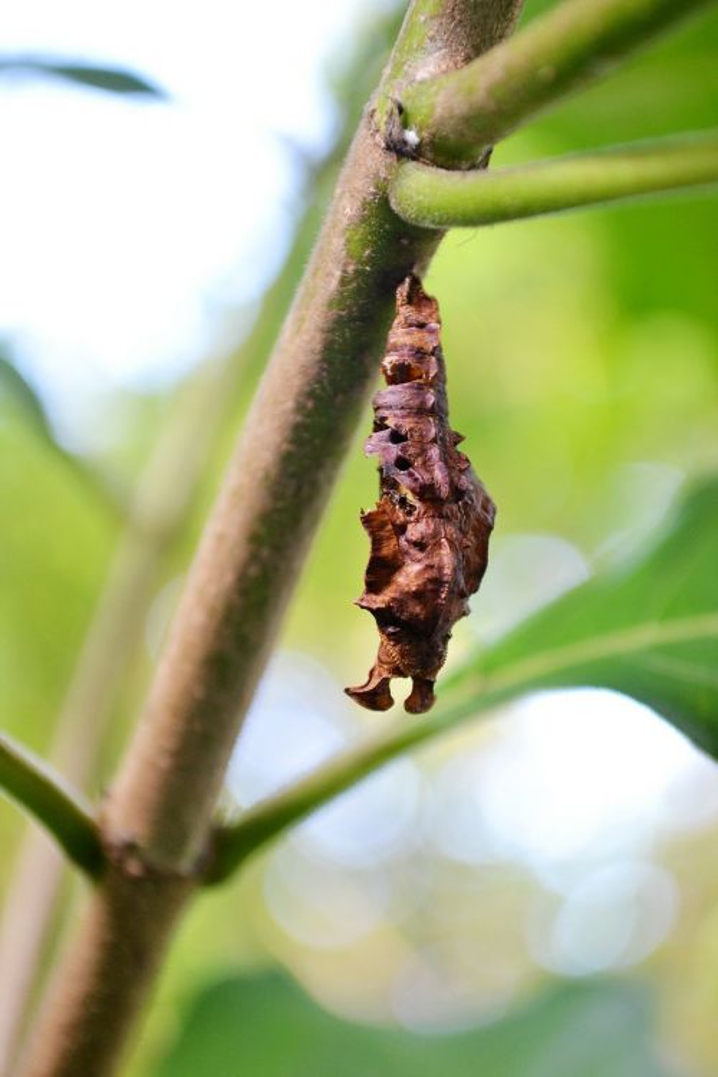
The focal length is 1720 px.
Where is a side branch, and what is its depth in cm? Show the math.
Position in the image: (335, 783)
Edges: (206, 875), (501, 682)
Span in the image = √((501 − 206)² + (875 − 682)²) = 353 px
True span ≈ 2.4 cm
Depth = focal length × true span / span in the image = 1720 × 2.4 / 353 = 11.7 cm
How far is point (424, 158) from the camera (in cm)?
8.9
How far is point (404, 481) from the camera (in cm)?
9.1
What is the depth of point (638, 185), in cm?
8.0
